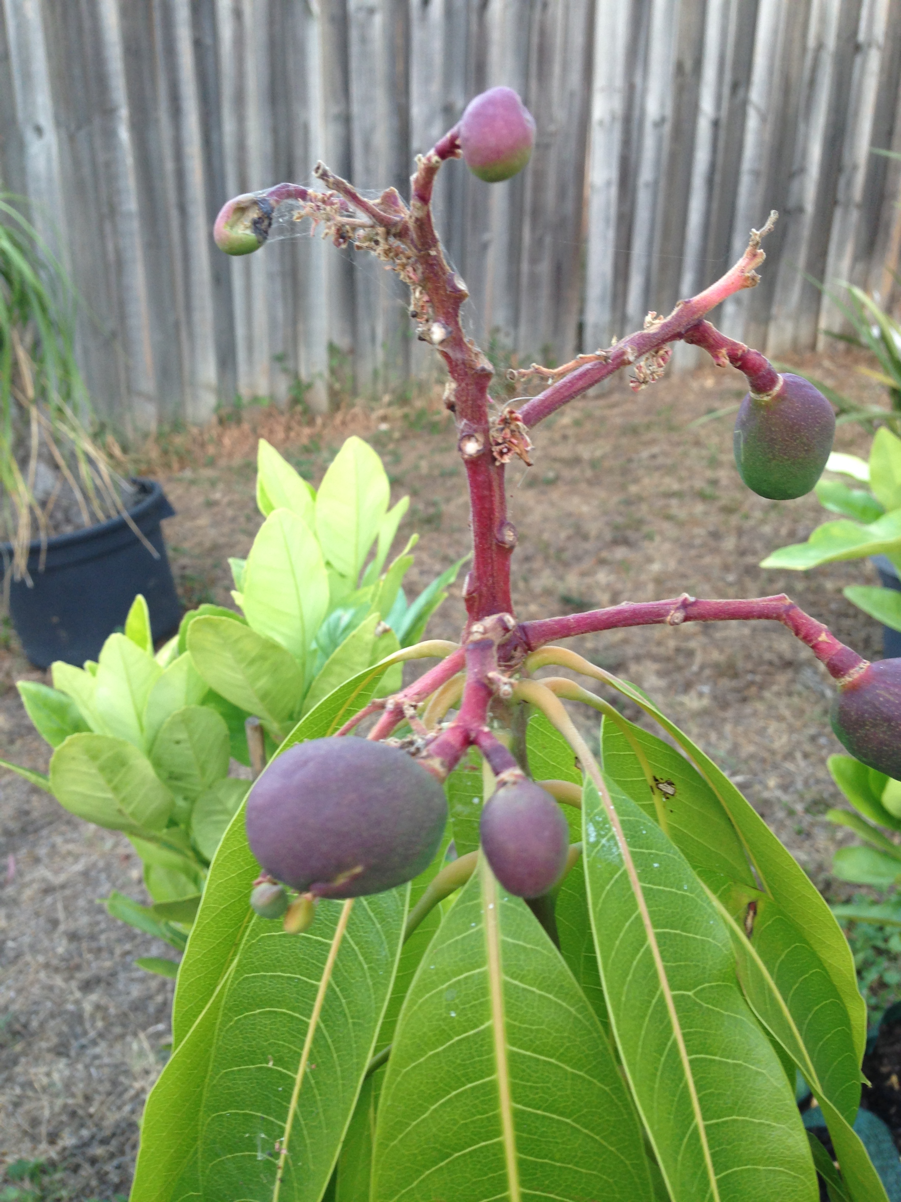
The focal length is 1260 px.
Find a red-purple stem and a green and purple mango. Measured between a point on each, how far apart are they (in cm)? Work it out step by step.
Red-purple stem: at (696, 611), depth: about 33.5 cm
Green and purple mango: at (783, 439), depth: about 33.1 cm
Gap across the image: about 5.1 cm
Depth gap = 33.5 - 33.1 = 0.4 cm
Straight-line distance = sqrt(gap across the image^2 + depth gap^2) = sqrt(5.1^2 + 0.4^2) = 5.1 cm
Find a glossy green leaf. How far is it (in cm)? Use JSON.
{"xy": [776, 872], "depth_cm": 38.3}
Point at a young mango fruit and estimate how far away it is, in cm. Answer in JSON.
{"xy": [344, 819], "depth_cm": 26.0}
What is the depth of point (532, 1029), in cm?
32.7
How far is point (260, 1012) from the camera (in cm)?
35.4
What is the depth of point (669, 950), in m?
0.34
